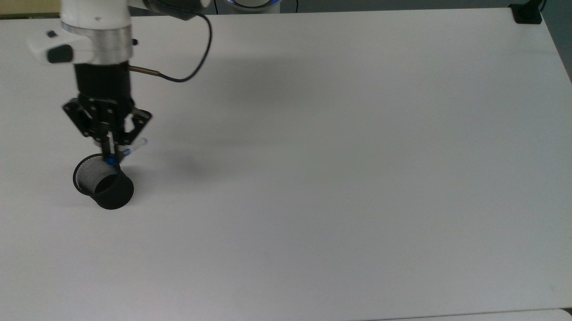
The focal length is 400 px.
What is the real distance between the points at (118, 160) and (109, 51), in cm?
19.7
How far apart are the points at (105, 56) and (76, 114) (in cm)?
13.8
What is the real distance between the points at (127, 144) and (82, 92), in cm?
10.4
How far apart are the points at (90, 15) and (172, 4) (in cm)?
11.0
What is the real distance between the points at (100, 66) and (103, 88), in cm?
3.0
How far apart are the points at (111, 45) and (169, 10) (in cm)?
10.2
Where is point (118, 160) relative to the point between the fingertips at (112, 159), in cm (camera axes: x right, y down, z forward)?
1.4, 0.1, -1.2
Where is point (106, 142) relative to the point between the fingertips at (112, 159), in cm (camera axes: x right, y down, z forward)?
-0.3, -2.8, -1.6
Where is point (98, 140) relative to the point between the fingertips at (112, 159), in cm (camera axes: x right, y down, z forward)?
-0.9, -3.0, -3.3
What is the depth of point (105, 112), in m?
0.593
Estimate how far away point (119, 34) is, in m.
0.525
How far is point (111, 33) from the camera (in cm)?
51.6
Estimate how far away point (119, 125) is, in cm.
62.9
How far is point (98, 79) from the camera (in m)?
0.547
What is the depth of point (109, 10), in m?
0.503
